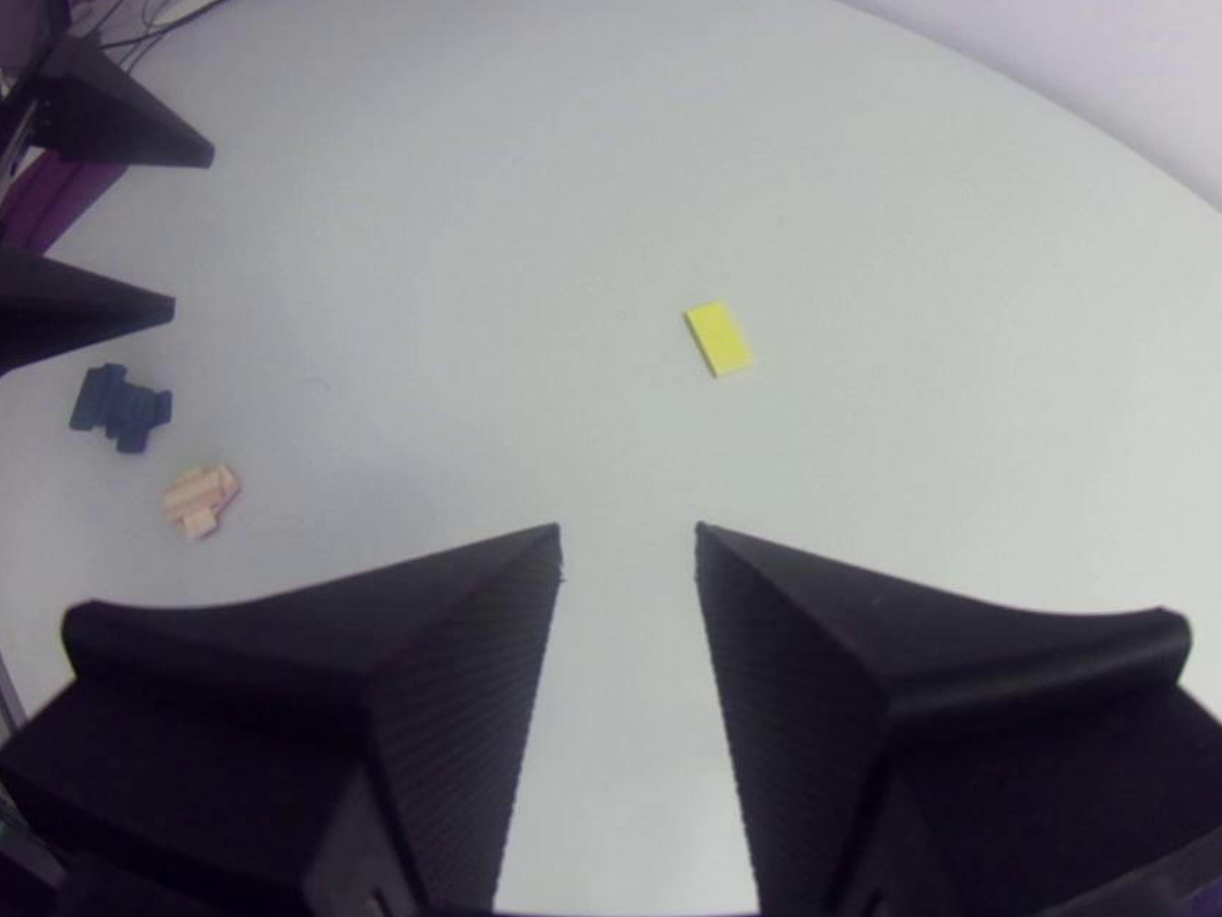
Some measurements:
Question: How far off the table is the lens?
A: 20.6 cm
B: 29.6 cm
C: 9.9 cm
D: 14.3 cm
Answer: B

